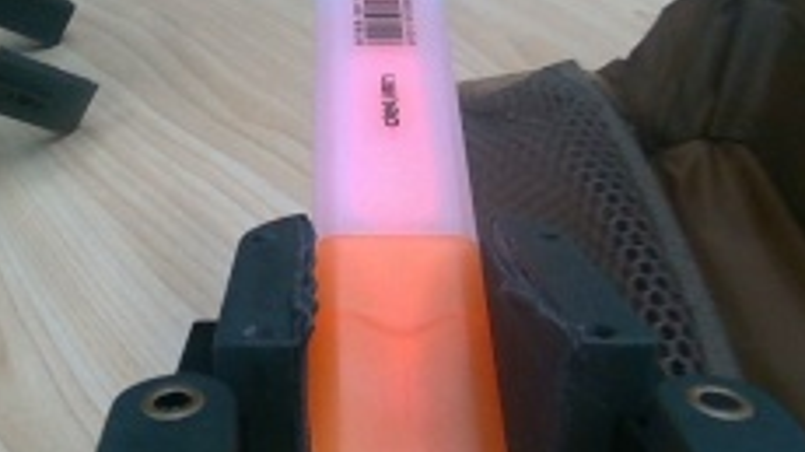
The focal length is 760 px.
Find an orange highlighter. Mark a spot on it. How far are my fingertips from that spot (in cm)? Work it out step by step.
Where the fingertips would meet: at (394, 278), depth ≈ 11.2 cm
Orange highlighter: at (404, 394), depth ≈ 8.7 cm
Forward = object depth − fingertip depth = 8.7 − 11.2 = -2.5 cm
Right of the fingertips ≈ -0.1 cm
Down from the fingertips ≈ 1.2 cm
Distance = √(forward² + right² + down²) = √((-2.5)² + (-0.1)² + 1.2²) = 2.8 cm
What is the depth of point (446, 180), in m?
0.110
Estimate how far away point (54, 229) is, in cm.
27.1
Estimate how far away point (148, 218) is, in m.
0.270
